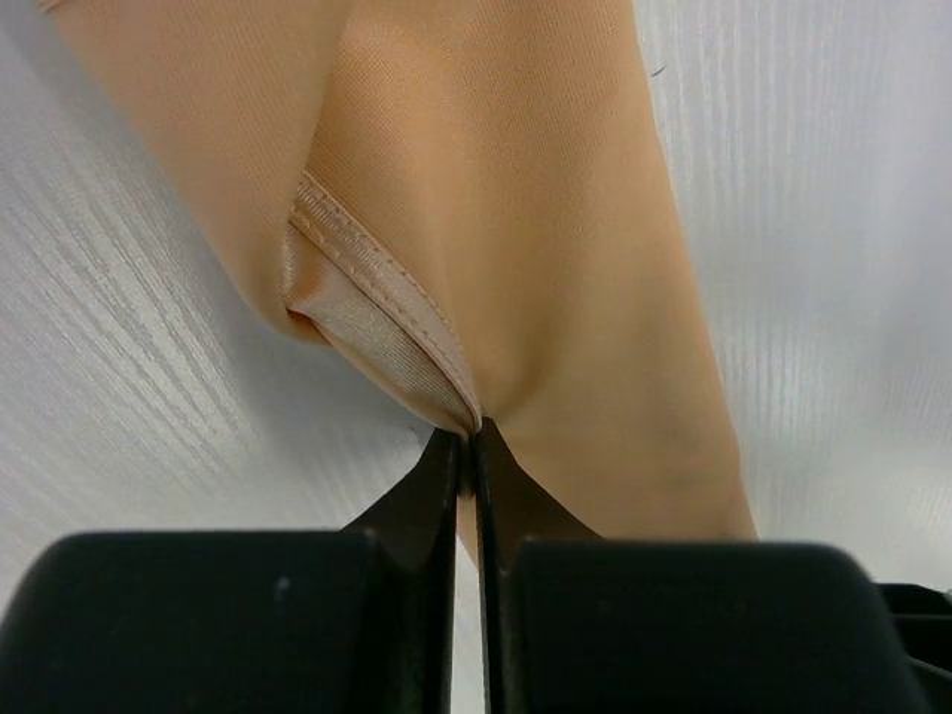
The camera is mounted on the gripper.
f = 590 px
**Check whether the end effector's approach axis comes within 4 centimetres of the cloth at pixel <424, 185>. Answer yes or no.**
no

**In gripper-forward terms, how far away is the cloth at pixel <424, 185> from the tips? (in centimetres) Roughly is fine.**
It's 2 centimetres.

